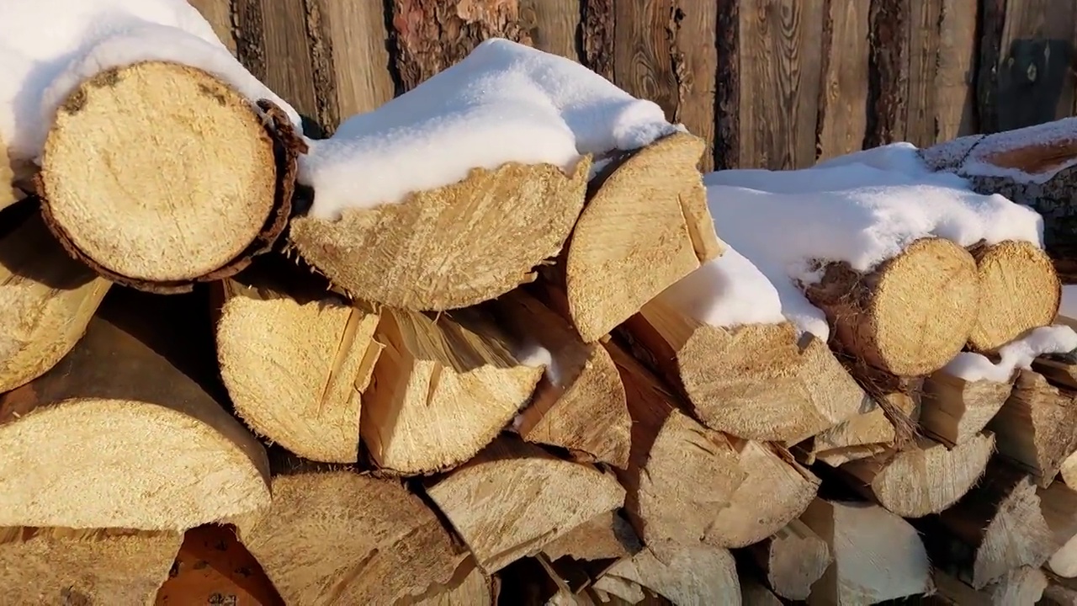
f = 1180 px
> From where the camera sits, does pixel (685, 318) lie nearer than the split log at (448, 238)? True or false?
False
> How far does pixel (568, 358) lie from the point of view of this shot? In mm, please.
1037mm
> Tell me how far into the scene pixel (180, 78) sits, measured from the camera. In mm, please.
840mm
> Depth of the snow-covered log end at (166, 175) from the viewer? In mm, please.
849mm
